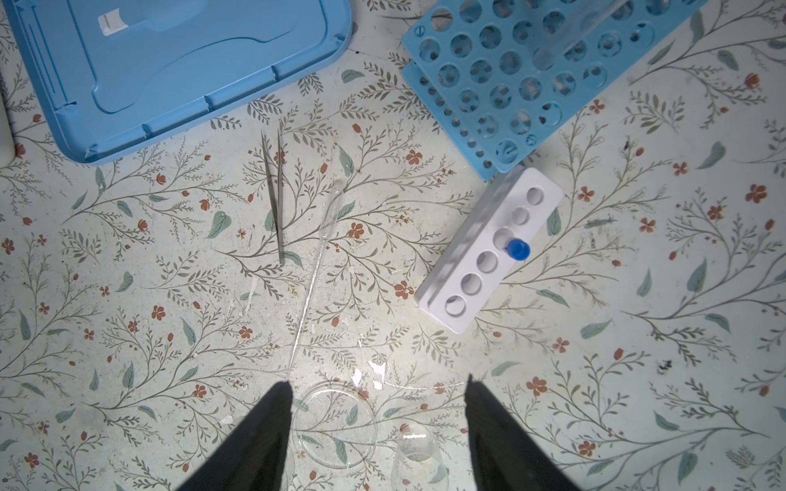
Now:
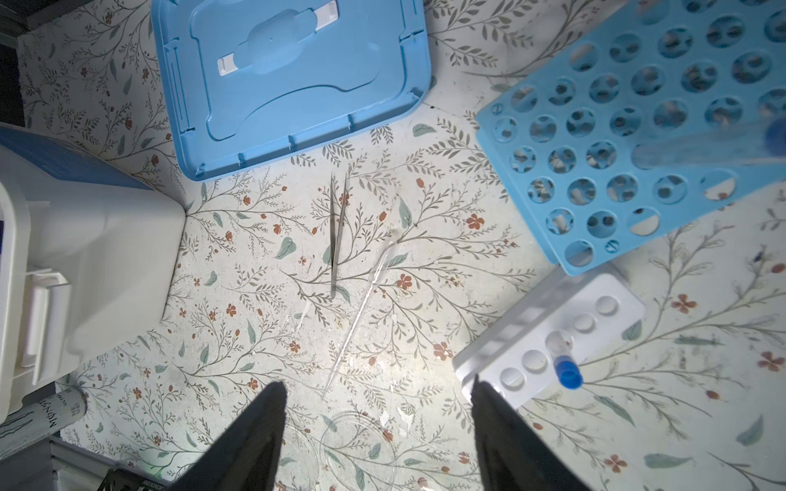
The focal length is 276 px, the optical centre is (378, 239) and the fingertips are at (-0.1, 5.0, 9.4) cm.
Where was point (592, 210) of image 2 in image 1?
[511, 111]
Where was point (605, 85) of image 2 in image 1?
[504, 2]
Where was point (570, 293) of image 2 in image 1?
[506, 193]
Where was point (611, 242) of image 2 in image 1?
[530, 136]
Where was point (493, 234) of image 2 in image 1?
[432, 165]
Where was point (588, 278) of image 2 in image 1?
[517, 173]
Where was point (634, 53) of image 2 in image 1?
out of view
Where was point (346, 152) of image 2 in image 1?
[275, 107]
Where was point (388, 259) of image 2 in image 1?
[336, 211]
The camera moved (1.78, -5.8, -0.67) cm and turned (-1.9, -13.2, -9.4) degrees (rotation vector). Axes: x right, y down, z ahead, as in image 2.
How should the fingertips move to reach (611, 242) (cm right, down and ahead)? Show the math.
Same point in image 1: (530, 136)
Lens distortion: small, but non-square pixels can throw off triangulation
Depth by eye ≈ 18.0 cm
Right of the camera = (x - centre x) × depth / focal length = (611 - 378) × 18.0 / 276 = 15.2 cm
Down from the camera = (y - centre y) × depth / focal length = (242 - 239) × 18.0 / 276 = 0.2 cm
Offset = (right, down, depth) - fingertips = (15.2, 0.2, 18.0) - (-0.1, 5.0, 9.4) = (15.3, -4.8, 8.6) cm
Between the fingers? no
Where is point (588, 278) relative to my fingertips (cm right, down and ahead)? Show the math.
Same point in image 1: (517, 173)
Lens distortion: small, but non-square pixels can throw off triangulation
Depth by eye ≈ 19.8 cm
Right of the camera ≈ 15.2 cm
Down from the camera ≈ 2.6 cm
Offset = (right, down, depth) - fingertips = (15.2, 2.6, 19.8) - (-0.1, 5.0, 9.4) = (15.3, -2.4, 10.4) cm
Between the fingers? no
